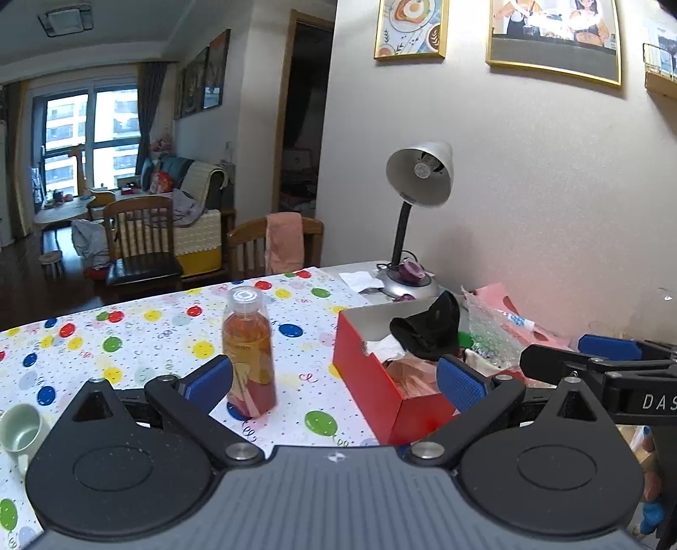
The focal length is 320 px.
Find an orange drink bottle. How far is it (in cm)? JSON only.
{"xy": [249, 356], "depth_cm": 35.8}
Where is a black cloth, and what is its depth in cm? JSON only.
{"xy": [427, 328], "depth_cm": 46.1}
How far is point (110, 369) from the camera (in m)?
0.424
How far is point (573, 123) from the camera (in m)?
0.509
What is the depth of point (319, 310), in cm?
68.6
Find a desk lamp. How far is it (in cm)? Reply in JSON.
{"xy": [419, 178], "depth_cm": 60.3}
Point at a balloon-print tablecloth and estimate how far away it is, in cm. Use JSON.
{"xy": [139, 334], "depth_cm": 52.4}
